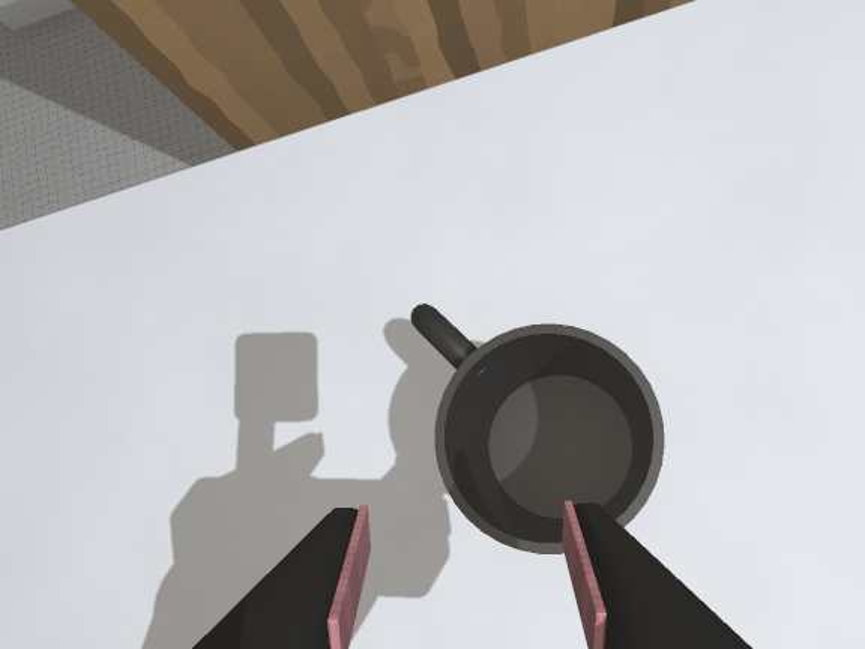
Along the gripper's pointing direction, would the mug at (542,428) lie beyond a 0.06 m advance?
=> yes
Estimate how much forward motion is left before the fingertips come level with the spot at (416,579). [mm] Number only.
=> 123
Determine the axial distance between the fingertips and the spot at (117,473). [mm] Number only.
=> 171
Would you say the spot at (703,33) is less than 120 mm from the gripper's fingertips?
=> no
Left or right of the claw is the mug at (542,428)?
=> right
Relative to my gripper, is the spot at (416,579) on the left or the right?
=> left
